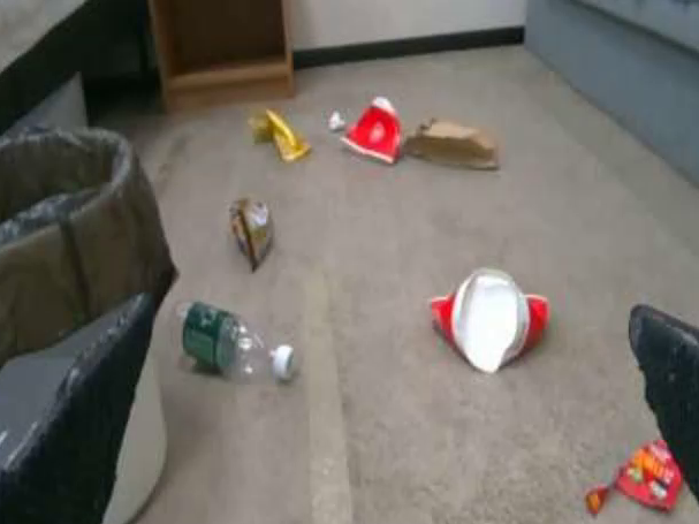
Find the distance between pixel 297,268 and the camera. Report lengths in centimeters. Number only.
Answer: 92.3
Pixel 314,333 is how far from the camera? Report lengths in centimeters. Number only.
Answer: 78.3
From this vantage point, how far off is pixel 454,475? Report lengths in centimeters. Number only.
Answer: 57.6
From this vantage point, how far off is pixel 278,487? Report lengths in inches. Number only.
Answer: 22.6
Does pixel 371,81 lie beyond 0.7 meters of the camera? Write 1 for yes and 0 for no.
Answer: 1
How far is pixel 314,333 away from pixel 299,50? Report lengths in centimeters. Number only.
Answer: 133.0
